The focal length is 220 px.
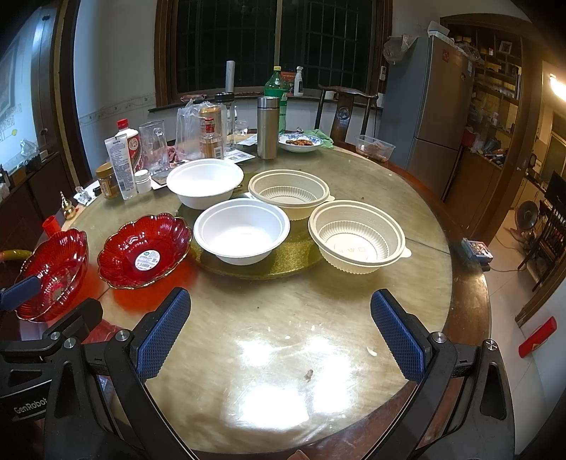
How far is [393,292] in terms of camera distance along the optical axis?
11.66 inches

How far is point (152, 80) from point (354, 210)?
1.685 m

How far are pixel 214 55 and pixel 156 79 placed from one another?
18.60 inches

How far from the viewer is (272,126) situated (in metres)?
0.560

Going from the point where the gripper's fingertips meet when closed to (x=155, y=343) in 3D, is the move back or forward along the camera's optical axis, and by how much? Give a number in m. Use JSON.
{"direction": "back", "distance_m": 0.060}

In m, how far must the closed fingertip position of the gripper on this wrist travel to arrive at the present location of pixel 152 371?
0.087

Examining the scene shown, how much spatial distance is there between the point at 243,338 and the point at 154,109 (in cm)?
169.0

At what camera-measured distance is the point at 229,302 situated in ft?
0.913

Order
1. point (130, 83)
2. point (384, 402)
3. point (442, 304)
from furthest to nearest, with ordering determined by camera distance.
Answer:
point (130, 83) > point (442, 304) > point (384, 402)

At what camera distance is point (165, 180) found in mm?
467

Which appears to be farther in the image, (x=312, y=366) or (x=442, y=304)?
(x=442, y=304)

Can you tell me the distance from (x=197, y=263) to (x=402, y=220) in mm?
440

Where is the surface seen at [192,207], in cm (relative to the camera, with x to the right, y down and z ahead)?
(-15.8, -4.2, 36.9)

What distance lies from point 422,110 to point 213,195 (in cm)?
144.3

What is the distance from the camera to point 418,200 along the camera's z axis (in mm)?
533

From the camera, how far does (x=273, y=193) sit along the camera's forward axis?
1.418 ft

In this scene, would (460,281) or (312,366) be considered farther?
(460,281)

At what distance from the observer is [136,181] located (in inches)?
16.62

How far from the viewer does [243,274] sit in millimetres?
294

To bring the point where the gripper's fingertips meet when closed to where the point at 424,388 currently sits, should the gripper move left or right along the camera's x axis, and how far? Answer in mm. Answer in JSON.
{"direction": "right", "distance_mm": 44}

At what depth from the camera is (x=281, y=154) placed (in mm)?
691

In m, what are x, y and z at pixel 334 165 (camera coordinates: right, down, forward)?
(0.171, -0.206, 0.654)

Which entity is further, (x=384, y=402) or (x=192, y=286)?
(x=192, y=286)

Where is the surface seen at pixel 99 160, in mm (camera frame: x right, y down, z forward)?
(-1561, -607, 1326)

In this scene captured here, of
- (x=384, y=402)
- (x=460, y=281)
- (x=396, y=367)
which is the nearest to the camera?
(x=384, y=402)

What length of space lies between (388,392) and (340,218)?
271 mm

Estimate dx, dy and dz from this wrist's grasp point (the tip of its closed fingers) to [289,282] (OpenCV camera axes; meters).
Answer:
(0.012, 0.038, 0.182)
